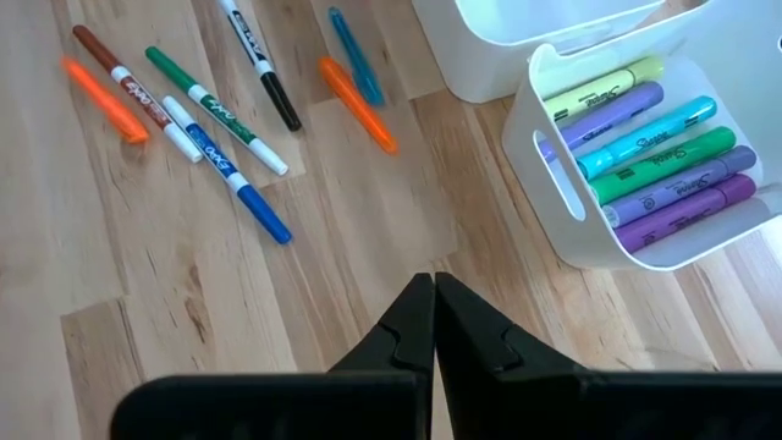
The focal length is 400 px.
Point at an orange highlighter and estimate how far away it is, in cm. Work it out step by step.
Position in the image: (332, 72)
Edges: (320, 58), (397, 152)
Size in pixels = √((397 − 320)² + (152 − 58)²) = 122 px
True size ≈ 9.1 cm
Depth = focal length × true size / size in pixels = 400 × 9.1 / 122 = 29.8 cm
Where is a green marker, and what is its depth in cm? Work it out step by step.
Position in the image: (172, 71)
Edges: (147, 48), (286, 172)
Size in pixels = √((286 − 147)² + (172 − 48)²) = 186 px
True size ≈ 13.8 cm
Depth = focal length × true size / size in pixels = 400 × 13.8 / 186 = 29.7 cm
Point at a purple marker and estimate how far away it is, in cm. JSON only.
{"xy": [664, 193], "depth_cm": 26.8}
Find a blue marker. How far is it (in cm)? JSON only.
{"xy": [262, 212], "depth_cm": 26.2}
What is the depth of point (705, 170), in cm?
27.5
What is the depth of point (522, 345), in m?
0.065
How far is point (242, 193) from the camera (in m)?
0.264
